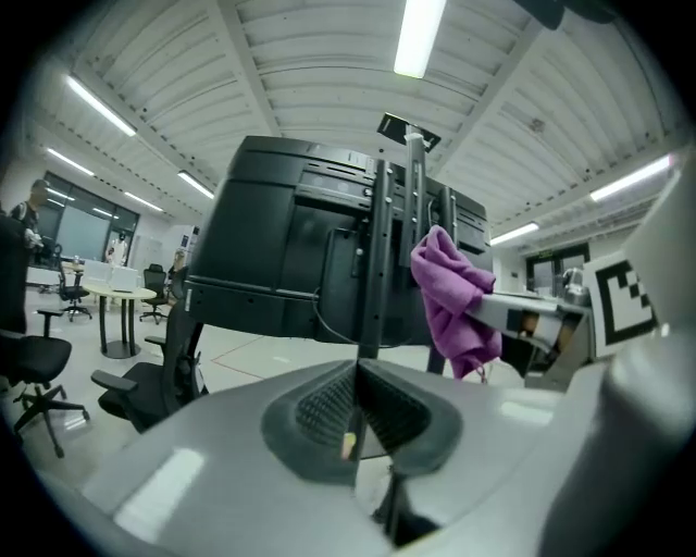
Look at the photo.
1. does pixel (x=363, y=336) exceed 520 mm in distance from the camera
No.
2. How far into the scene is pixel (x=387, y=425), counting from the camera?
The camera is 72 mm from pixel (x=387, y=425).
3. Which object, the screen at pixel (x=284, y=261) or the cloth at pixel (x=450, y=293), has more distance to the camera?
I think the screen.
